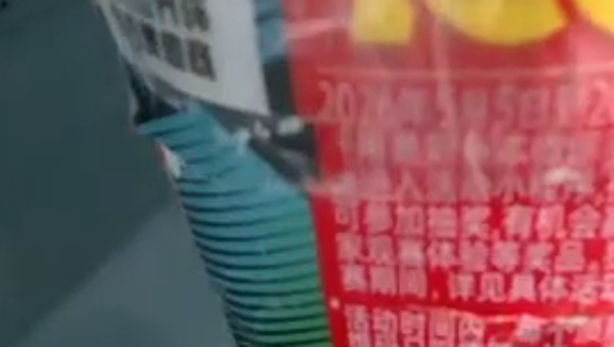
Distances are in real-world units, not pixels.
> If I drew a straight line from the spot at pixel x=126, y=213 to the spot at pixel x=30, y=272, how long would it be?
Straight line: 5.3 cm.
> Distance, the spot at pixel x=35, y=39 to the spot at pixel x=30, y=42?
Estimated: 0.4 cm.
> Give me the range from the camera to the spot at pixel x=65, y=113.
It's 40.3 cm away.
